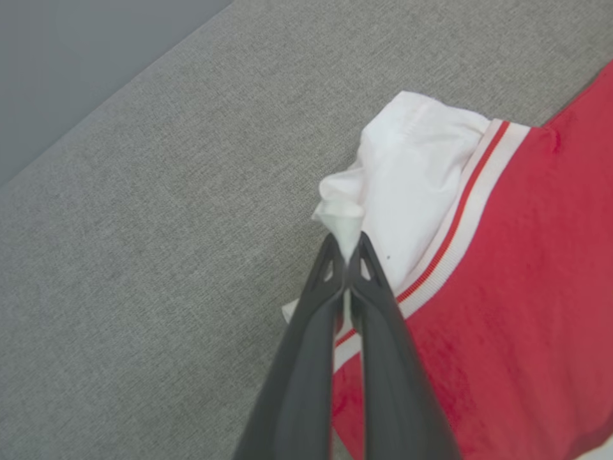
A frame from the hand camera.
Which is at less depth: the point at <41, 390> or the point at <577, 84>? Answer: point at <577, 84>
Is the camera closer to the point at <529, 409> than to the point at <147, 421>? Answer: Yes
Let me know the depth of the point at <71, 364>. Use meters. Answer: 0.174
